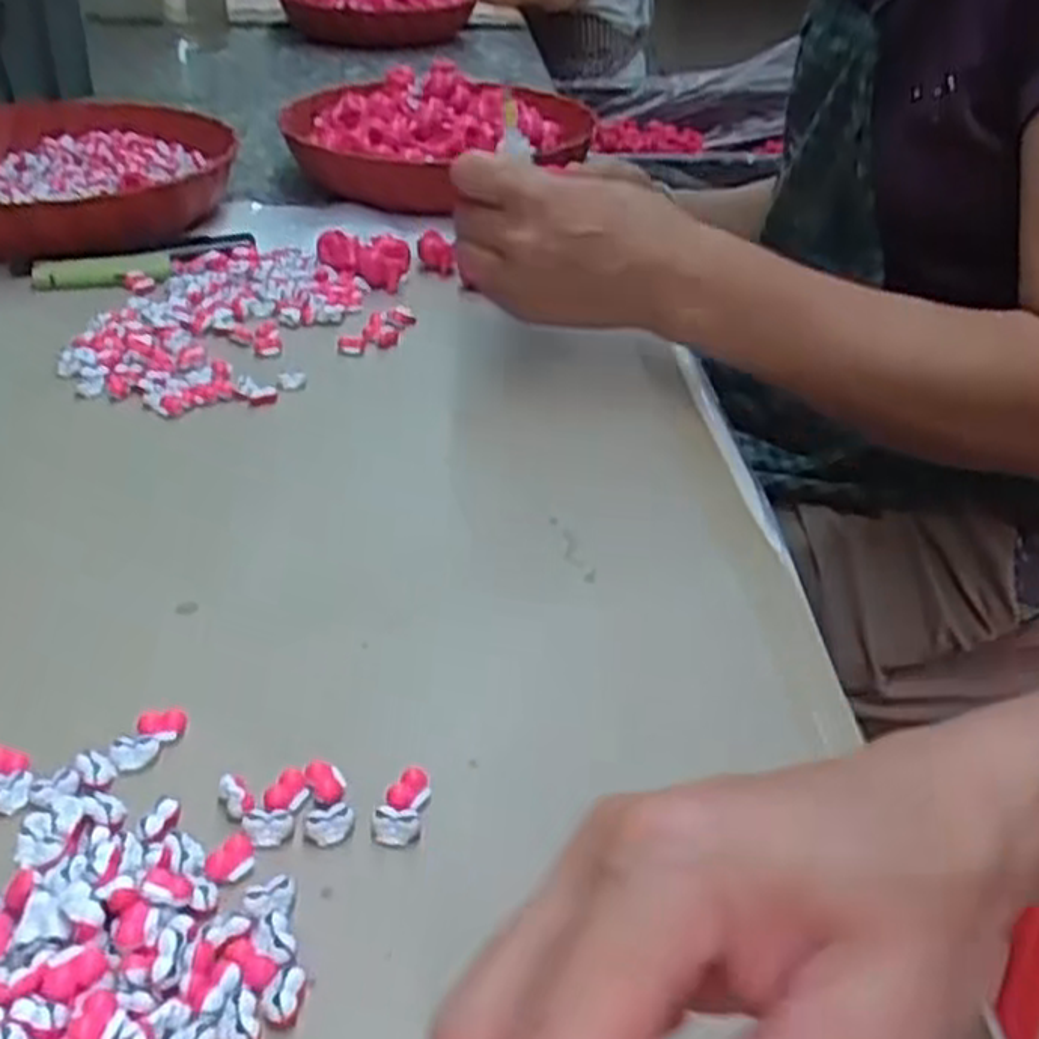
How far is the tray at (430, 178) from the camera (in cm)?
84.5
